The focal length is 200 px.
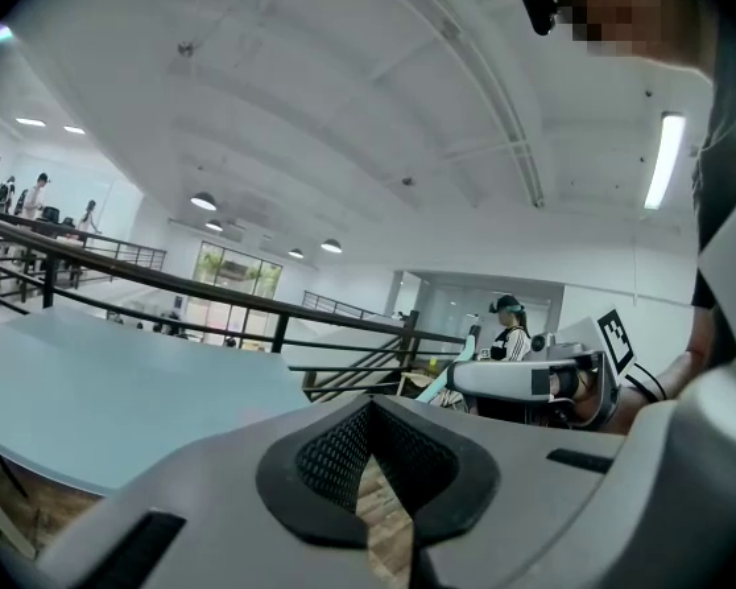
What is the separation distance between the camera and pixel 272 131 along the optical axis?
114.40 inches

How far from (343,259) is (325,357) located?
160.39 inches

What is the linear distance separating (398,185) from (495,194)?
190.3 cm

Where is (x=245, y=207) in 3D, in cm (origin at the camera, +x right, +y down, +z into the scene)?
(-414.2, -293.7, 586.1)

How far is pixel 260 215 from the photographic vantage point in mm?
6124

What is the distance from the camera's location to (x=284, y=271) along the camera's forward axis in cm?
651.7

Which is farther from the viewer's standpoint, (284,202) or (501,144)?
(284,202)

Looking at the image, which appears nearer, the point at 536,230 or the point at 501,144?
the point at 501,144

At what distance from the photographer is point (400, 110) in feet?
6.85

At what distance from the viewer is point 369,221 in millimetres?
5496

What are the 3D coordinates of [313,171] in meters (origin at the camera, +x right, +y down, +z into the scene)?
(-1.267, -2.851, 4.093)

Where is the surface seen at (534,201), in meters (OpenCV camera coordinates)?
(2.723, -1.529, 2.509)

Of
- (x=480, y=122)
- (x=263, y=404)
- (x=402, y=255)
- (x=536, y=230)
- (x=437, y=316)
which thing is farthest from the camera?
(x=437, y=316)

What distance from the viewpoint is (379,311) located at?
514.5cm

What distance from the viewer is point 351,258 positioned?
6226mm

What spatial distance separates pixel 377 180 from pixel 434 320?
161.17 inches

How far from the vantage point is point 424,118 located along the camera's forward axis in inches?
82.79

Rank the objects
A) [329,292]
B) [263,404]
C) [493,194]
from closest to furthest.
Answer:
[263,404] → [493,194] → [329,292]

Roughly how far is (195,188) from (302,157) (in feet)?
12.67

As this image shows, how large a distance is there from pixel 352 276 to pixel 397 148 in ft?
12.47

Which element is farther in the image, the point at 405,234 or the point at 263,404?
the point at 405,234

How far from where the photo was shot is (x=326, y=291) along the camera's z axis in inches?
260.96

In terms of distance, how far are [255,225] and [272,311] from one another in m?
6.32
